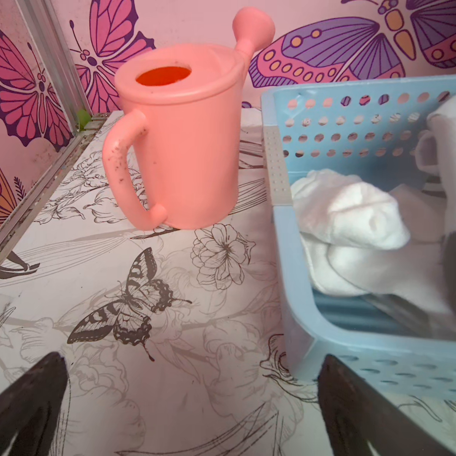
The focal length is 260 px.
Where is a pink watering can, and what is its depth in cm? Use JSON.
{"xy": [179, 84], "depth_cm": 16.2}
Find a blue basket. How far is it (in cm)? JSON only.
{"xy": [324, 130], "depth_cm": 23.4}
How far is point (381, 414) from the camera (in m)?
0.064
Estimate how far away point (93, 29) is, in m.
0.376
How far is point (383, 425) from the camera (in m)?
0.063
